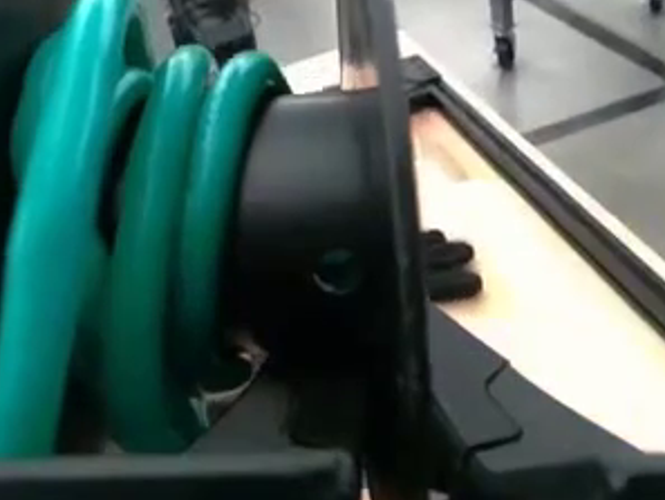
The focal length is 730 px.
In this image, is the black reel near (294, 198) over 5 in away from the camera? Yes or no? no
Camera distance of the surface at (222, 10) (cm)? 289.5 cm
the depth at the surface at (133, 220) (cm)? 8.6 cm
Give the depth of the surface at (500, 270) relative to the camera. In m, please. 0.550 m
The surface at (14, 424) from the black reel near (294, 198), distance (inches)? 1.6 in
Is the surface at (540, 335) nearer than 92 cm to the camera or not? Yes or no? yes
